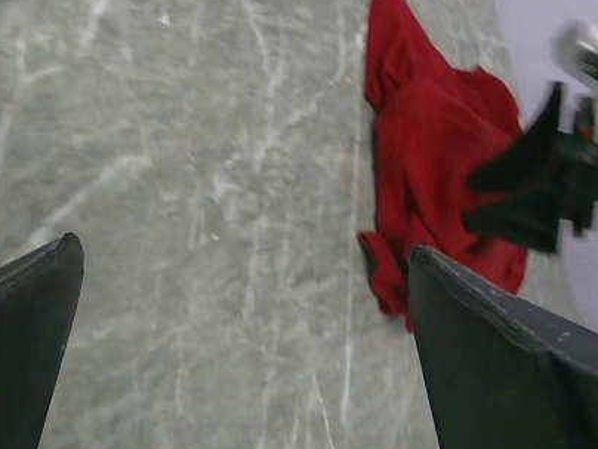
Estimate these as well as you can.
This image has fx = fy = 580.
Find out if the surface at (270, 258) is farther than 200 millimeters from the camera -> Yes.
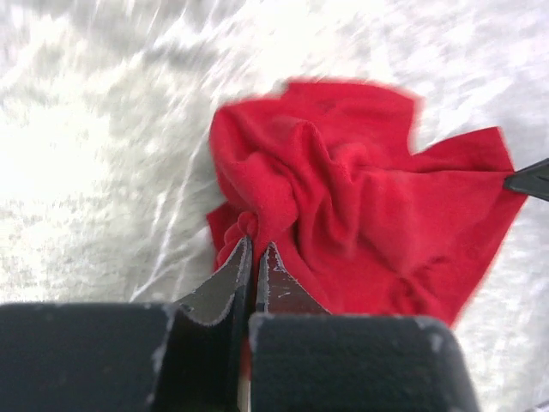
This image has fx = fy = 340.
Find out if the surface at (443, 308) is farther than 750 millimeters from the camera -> No.
